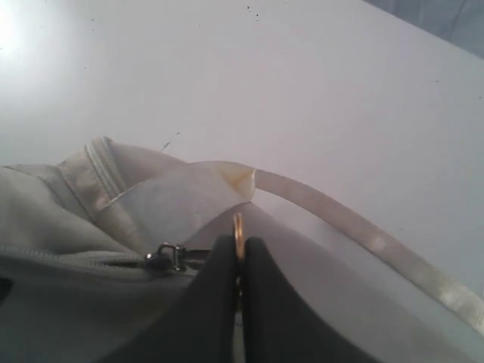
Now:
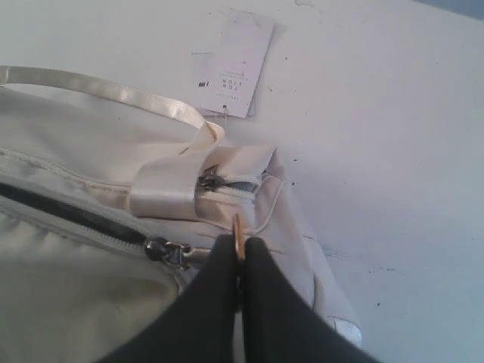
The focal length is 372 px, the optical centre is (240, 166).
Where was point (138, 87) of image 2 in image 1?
[403, 242]
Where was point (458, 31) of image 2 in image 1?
out of view
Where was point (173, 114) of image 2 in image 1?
[454, 303]
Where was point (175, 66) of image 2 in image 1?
[466, 232]
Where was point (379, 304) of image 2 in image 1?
out of view
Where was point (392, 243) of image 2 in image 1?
out of view
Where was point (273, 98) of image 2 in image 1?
out of view
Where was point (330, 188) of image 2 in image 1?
out of view
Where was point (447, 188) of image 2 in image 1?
out of view
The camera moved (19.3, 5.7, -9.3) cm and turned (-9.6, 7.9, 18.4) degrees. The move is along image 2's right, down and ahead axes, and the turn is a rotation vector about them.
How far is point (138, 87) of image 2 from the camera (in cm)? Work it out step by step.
Same point in image 1: (403, 242)
Lens distortion: small
Without the rotation = (403, 242) rotated by (9.6, -7.9, -18.4) degrees = (349, 134)
Shift in x = 349 - 138 = 211 px
Pixels from centre = 349 - 240 = 109 px
Depth = (focal length × move right - pixels from centre × move ahead) / shift = (372 × 19.3 - 109 × (-9.3)) / 211 = (7179.6 - (-1013.7)) / 211 = 8193.3 / 211 = 38.8 cm
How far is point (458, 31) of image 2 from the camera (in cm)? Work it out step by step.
Same point in image 1: out of view, so can't triangulate
Depth by eye ≈ 34.5 cm
